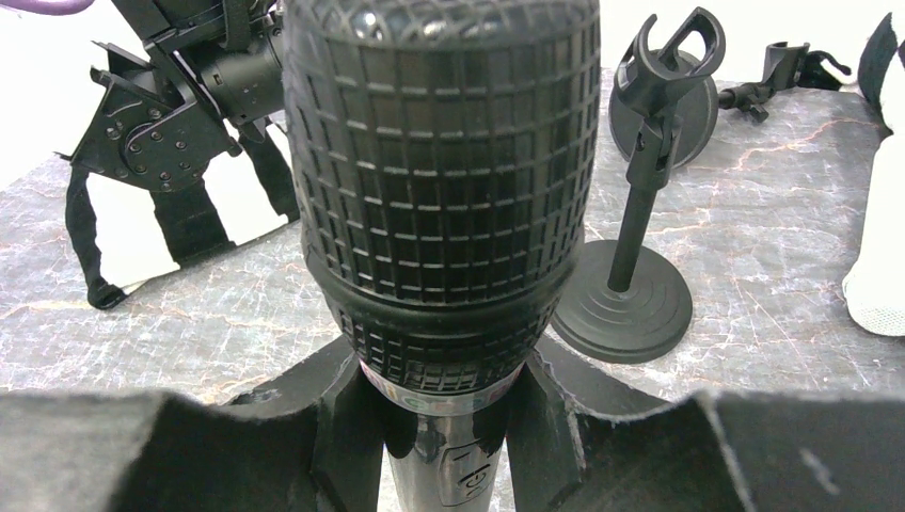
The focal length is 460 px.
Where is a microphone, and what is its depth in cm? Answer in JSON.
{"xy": [444, 90], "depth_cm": 5.0}
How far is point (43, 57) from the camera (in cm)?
23.2
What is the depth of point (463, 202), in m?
0.057
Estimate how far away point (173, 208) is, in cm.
46.5
